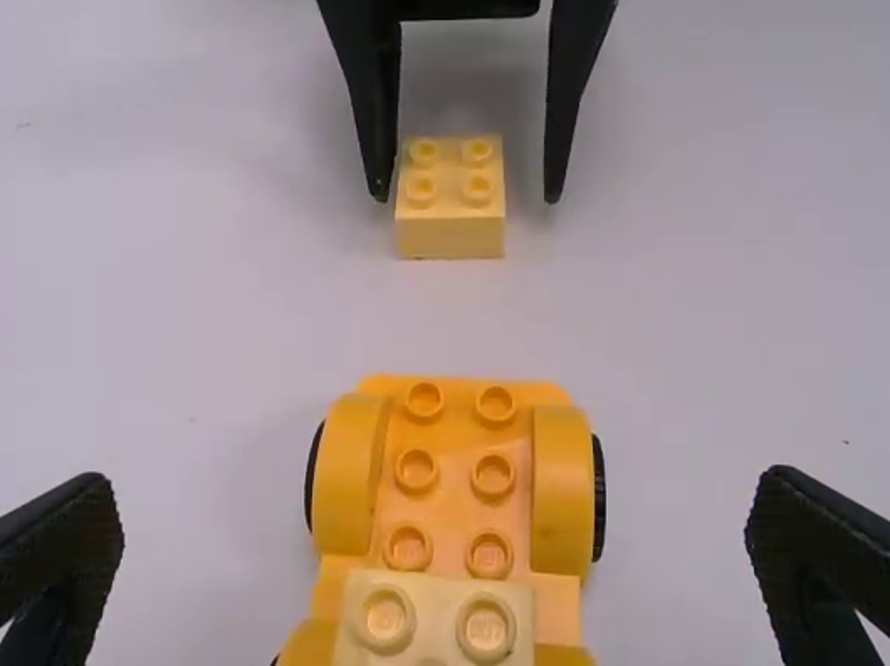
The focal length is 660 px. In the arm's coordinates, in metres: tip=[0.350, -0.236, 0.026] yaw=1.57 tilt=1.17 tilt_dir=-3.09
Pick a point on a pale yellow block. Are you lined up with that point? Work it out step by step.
Pale yellow block: at (435, 624)
Going straight down, the gripper lands at: (453, 559)
Gap right in the picture ≈ -0.003 m
Gap up in the picture ≈ -0.010 m
Picture right, in the arm's axes = (cos(yaw), sin(yaw)) = (cos(1.57), sin(1.57)) = (0.001, 1.000)
Picture up, in the arm's axes = (-sin(yaw), cos(yaw)) = (-1.000, 0.001)
Move = gap right × picture right + gap up × picture up = -0.003 × (0.001, 1.000) + (-0.010) × (-1.000, 0.001) = (0.010, -0.003) m
Goal = tip + move = (0.350, -0.236) + (0.010, -0.003) = (0.360, -0.239) m
Distance to move = √(0.010² + (-0.003)²) = 0.010 m
Lined up (within 0.02 m)? 0.010 < 0.02, so yes
